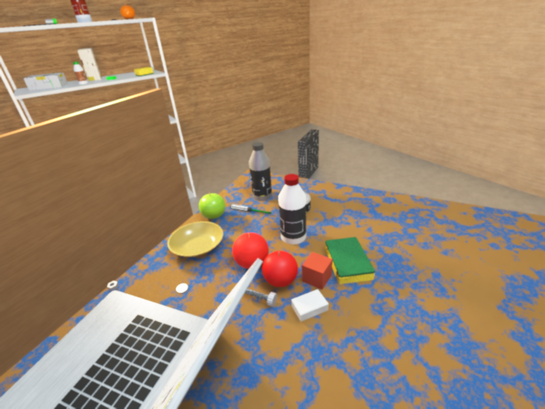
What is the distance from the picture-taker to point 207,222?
73.4 centimetres

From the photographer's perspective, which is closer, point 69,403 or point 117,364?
point 69,403

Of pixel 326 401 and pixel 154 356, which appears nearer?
pixel 326 401

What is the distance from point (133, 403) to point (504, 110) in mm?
2625

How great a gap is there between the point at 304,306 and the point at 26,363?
1.487 feet

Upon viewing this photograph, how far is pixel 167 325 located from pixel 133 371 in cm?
8.1

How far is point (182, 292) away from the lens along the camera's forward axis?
582 millimetres

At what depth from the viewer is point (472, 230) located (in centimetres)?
68.3

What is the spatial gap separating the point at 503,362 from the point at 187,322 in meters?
0.482

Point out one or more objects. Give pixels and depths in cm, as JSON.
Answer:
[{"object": "block", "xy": [309, 305], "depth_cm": 51.5}, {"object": "bolt", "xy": [269, 298], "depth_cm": 53.0}, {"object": "screwdriver", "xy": [246, 208], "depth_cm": 80.3}, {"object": "cube", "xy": [317, 270], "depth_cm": 55.1}]

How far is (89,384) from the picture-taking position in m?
0.430

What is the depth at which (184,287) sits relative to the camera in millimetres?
591

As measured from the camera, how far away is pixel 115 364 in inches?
17.87

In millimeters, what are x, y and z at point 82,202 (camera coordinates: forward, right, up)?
(859, -543, 5)

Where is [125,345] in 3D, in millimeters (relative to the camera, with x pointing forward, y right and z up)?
(480, -236, -226)

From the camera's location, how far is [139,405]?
0.402 m

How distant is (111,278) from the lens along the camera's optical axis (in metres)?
0.994

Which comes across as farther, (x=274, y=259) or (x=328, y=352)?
(x=274, y=259)
